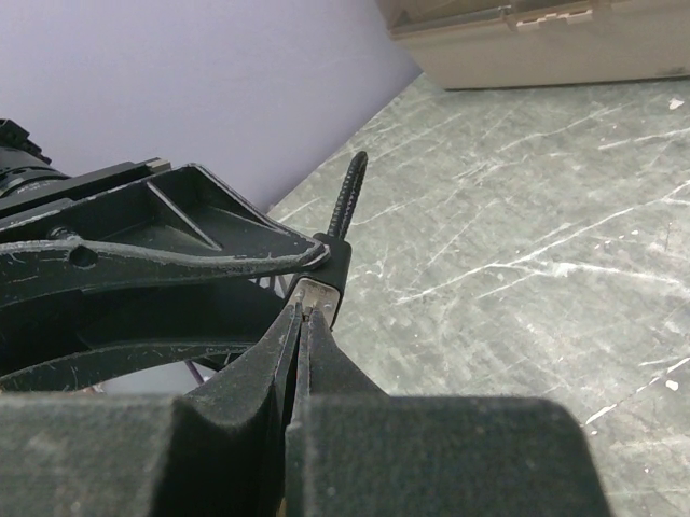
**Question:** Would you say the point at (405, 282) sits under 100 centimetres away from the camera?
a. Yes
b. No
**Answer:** a. Yes

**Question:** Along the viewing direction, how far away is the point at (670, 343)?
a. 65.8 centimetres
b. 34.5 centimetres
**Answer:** b. 34.5 centimetres

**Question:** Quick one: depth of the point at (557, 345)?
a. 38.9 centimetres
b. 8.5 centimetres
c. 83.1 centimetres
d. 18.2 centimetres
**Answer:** a. 38.9 centimetres

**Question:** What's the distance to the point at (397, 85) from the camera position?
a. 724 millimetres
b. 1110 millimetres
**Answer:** a. 724 millimetres

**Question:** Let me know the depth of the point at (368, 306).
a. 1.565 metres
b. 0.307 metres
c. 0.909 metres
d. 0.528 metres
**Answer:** d. 0.528 metres

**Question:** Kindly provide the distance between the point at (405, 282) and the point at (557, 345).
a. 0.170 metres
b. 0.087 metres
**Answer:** a. 0.170 metres

